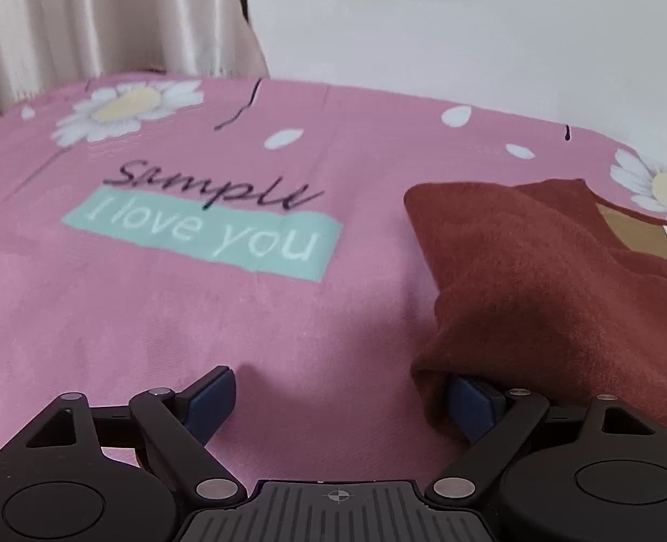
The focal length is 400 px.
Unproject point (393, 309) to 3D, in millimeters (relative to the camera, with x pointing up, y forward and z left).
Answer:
(-19, 197, -30)

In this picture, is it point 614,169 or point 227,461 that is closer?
point 227,461

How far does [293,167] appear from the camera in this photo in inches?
11.29

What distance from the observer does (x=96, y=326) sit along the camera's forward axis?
183 millimetres

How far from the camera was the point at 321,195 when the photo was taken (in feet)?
0.861

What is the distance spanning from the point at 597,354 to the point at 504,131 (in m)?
0.288

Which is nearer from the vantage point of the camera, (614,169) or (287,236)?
(287,236)

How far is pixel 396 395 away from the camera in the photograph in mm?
163

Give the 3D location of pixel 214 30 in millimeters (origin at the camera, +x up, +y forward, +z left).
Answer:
(274, 387, 136)

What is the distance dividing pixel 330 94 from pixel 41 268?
0.295 metres

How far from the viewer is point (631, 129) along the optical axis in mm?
321

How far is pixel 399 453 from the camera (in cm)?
14.4

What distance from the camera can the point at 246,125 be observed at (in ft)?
1.109

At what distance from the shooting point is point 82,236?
23.3 centimetres

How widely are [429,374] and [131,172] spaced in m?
0.271

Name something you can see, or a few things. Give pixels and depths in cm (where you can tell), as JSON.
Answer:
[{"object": "pink bedsheet", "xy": [50, 313], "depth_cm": 18.6}, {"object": "small rust-red sweater", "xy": [563, 286]}]

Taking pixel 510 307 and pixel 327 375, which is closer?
pixel 510 307

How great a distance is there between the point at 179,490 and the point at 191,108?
15.24 inches
